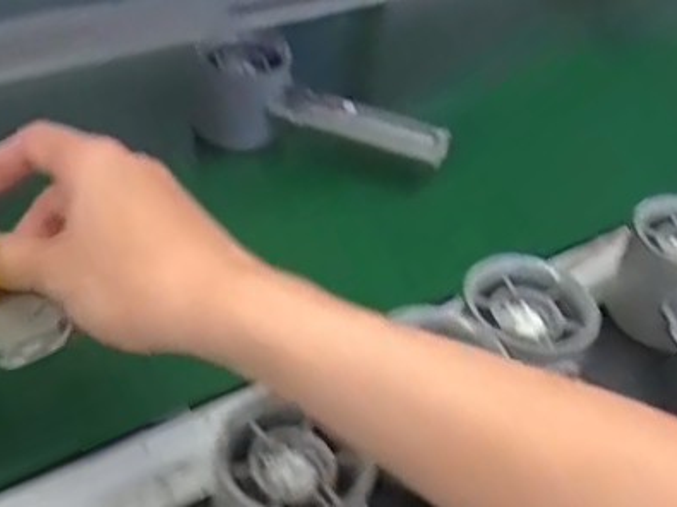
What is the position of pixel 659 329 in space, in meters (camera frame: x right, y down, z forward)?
(0.153, 0.036, 0.464)

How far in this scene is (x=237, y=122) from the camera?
0.571 m

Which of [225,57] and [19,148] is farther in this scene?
[225,57]

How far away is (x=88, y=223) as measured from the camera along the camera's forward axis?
0.332m

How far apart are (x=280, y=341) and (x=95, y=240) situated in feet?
0.270

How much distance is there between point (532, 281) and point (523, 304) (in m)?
0.011

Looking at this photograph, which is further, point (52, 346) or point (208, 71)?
point (208, 71)

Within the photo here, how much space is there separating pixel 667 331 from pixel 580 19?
4.030 ft

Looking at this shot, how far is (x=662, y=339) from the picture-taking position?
46.3 centimetres

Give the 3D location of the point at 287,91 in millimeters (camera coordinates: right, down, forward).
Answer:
(-31, -98, 578)

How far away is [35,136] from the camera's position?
370 millimetres

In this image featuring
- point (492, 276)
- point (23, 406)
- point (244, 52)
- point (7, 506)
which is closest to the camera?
point (7, 506)

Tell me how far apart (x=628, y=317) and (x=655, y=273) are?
1.17 inches

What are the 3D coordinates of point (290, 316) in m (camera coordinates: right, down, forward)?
(-0.015, 0.019, 0.293)

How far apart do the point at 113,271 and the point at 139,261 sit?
0.011 m

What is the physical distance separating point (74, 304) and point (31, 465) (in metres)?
0.227

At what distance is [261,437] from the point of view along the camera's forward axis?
355 millimetres

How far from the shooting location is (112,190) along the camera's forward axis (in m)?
0.332

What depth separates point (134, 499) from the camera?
382mm

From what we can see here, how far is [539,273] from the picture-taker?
16.92 inches

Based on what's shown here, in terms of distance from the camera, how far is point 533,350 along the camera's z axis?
1.328 feet

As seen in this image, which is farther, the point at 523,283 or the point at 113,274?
the point at 523,283

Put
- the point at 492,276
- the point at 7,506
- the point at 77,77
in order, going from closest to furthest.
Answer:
the point at 7,506, the point at 492,276, the point at 77,77
